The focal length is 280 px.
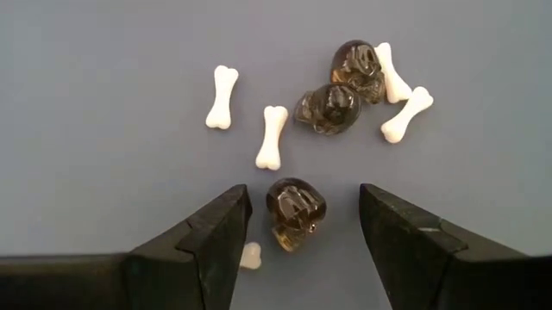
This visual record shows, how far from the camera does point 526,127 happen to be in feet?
0.371

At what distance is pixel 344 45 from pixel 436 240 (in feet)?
0.246

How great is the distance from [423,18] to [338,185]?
0.080m

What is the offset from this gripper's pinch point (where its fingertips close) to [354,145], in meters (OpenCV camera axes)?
(0.021, -0.023, 0.002)

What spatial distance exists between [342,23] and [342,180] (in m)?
0.065

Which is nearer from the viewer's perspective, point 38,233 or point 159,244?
point 159,244

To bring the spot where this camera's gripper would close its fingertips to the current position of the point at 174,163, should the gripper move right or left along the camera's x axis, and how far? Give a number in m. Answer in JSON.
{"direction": "left", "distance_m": 0.049}

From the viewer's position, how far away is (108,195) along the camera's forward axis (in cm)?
10.6

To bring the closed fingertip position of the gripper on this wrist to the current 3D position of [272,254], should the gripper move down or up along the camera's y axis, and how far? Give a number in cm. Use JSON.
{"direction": "down", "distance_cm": 1.9}

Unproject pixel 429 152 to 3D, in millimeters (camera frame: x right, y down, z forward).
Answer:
(62, -1, 111)

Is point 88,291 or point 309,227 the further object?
point 309,227

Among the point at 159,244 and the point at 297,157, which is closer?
the point at 159,244

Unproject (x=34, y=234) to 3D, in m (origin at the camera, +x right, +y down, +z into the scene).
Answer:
(-0.090, 0.030, 0.104)

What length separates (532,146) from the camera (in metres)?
0.112

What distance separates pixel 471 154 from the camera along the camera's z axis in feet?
0.365

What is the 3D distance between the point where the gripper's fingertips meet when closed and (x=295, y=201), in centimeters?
1.5

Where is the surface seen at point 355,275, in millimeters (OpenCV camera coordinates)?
(30, 45, 105)

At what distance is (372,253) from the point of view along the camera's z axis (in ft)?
0.310

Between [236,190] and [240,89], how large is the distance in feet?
0.133

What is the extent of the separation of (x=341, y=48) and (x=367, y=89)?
0.060ft

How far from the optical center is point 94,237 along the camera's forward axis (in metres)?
0.104

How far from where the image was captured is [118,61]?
11.3cm

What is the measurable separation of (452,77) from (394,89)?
0.090 ft

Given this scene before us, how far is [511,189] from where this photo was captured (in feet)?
0.361

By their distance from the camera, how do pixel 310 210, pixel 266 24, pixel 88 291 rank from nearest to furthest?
1. pixel 88 291
2. pixel 310 210
3. pixel 266 24

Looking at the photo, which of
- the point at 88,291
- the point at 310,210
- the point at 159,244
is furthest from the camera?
the point at 310,210

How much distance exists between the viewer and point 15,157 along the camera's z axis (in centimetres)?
10.7
